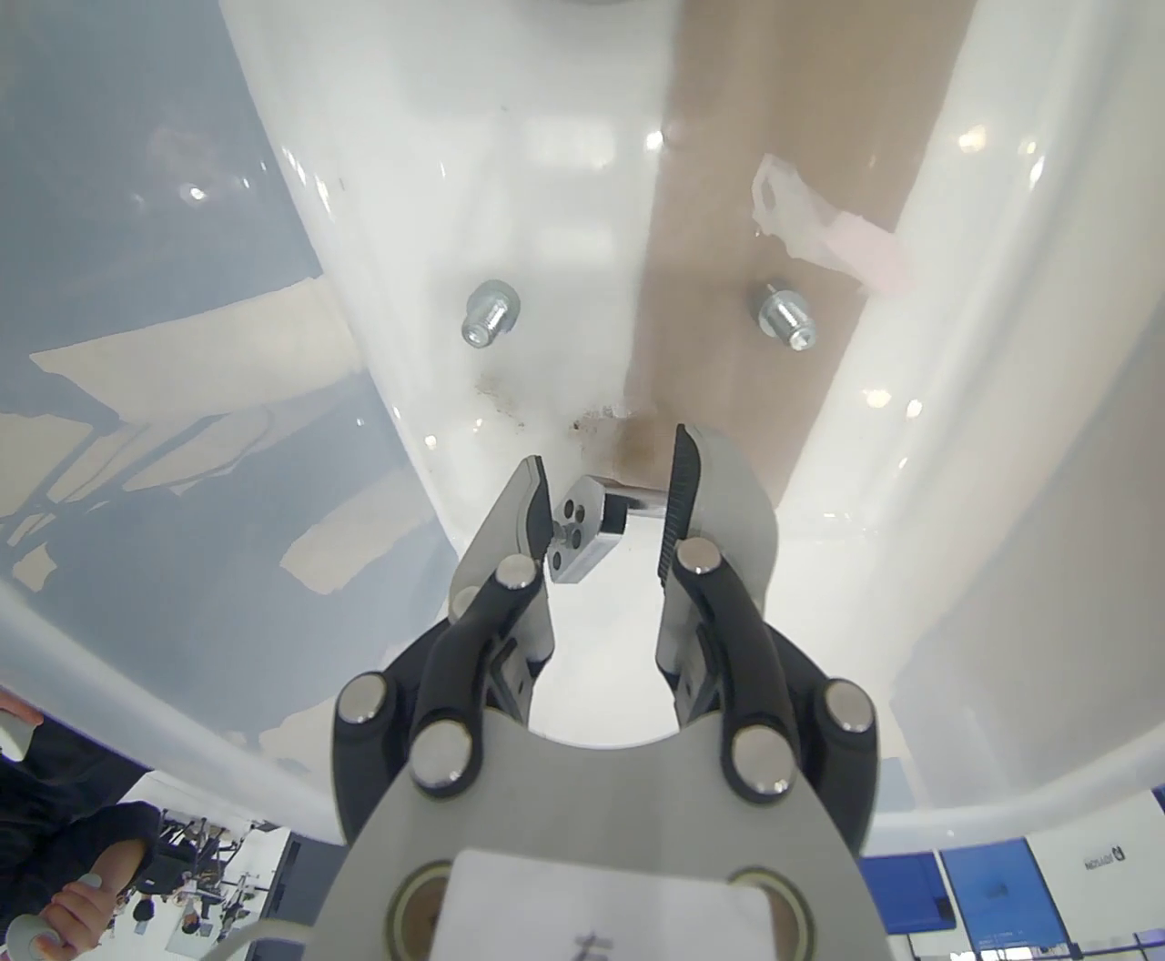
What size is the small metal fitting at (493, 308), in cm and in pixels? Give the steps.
Real size ≈ 1.8 cm
Edge pixels: (464, 338), (513, 289)
Size in the image = √((513 - 464)² + (338 - 289)²) = 69 px
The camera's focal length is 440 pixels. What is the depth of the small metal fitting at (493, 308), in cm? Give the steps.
Distance from the camera = focal length · real size / size in the image = 440 · 1.8 / 69 = 11.5 cm
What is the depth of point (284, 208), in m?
0.093
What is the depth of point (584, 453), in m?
0.147
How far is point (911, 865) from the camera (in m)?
0.743
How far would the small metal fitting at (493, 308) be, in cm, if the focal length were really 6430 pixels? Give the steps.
Distance from the camera = focal length · real size / size in the image = 6430 · 1.8 / 69 = 167.7 cm
